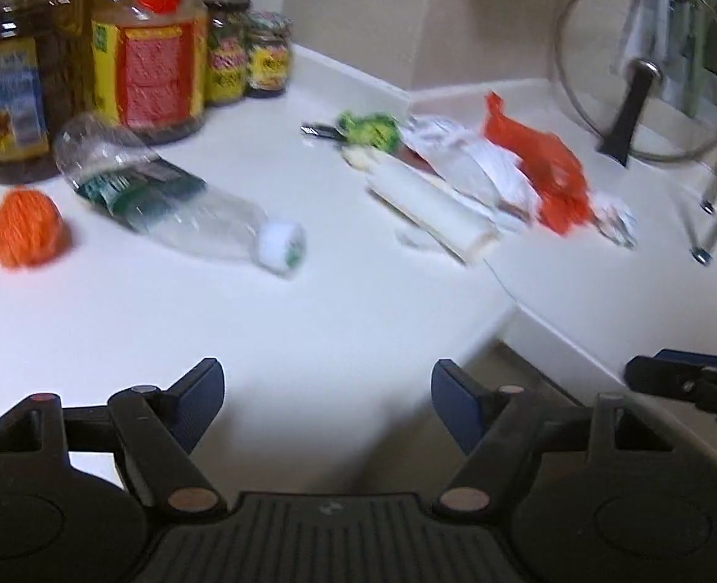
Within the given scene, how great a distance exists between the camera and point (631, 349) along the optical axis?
310 millimetres

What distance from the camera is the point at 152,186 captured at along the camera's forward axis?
0.960 feet

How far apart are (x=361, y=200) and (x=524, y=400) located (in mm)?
305

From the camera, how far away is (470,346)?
0.930ft

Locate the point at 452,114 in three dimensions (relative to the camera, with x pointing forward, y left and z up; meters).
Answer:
(0.517, -0.114, 0.208)

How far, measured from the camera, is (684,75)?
0.601m

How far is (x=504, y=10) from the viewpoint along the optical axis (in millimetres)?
492

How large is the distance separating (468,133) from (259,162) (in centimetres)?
19.8

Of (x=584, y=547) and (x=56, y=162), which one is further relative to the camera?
(x=56, y=162)

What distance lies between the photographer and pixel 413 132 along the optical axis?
424 millimetres

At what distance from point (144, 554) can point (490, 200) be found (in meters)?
0.406

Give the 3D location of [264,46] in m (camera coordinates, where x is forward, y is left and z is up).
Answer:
(0.471, 0.105, 0.280)

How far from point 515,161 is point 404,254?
0.156 metres

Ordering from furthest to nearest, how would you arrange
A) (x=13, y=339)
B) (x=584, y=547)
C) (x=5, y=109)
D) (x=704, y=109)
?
(x=704, y=109), (x=5, y=109), (x=13, y=339), (x=584, y=547)

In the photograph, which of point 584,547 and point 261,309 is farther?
point 261,309

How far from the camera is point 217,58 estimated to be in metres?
0.431

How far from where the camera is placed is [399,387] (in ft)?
0.818
